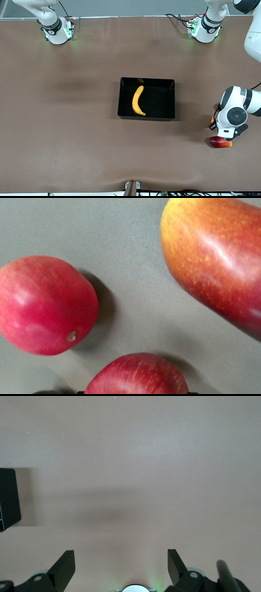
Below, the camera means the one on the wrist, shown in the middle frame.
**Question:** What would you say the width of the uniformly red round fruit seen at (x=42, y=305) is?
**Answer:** roughly 7.4 centimeters

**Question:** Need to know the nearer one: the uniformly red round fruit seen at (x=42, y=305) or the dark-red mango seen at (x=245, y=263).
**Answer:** Should be the dark-red mango.

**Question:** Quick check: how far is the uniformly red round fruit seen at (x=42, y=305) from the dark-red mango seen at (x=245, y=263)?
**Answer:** 12.4 centimeters

